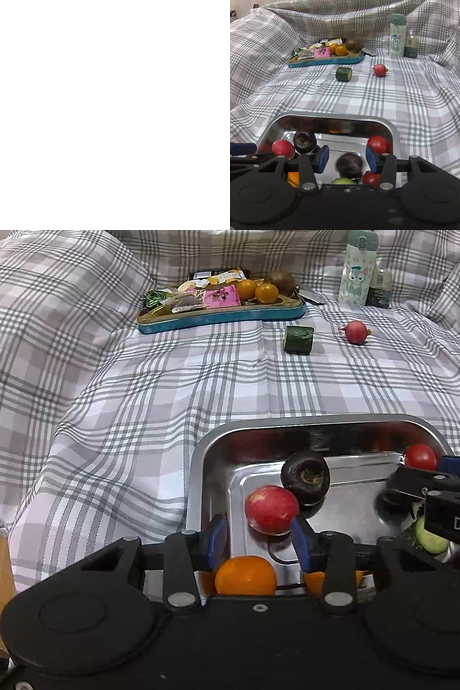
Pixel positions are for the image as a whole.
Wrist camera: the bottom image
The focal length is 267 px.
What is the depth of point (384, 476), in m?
0.243
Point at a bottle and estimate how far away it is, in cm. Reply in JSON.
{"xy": [359, 267], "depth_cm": 40.5}
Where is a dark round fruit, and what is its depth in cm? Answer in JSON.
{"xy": [305, 480], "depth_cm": 21.4}
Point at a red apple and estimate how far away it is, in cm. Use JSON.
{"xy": [270, 510], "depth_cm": 18.6}
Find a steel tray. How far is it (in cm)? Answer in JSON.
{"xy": [202, 454], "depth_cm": 22.4}
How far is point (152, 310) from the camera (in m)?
0.393
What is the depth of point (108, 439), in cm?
24.7
